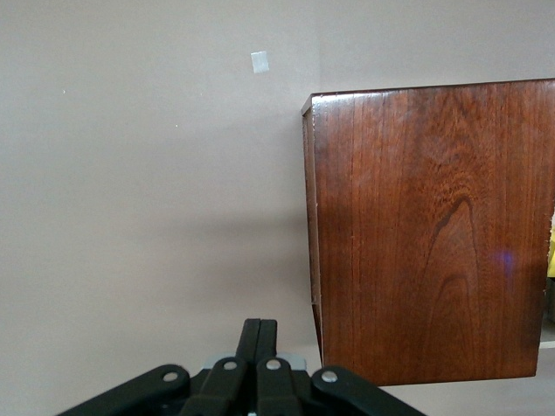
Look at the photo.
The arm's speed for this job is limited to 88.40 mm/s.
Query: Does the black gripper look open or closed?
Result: It looks closed
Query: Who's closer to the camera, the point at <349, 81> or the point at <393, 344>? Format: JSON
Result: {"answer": "point at <393, 344>"}
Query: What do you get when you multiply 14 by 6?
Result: 84
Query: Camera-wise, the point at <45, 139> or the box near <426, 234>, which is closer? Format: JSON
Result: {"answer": "box near <426, 234>"}
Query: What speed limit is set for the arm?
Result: The arm's speed limit is 88.40 mm/s.
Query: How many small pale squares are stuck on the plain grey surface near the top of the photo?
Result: There is one small pale square.
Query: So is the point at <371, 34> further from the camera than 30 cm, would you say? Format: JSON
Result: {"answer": true}
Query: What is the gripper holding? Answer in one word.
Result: Nothing
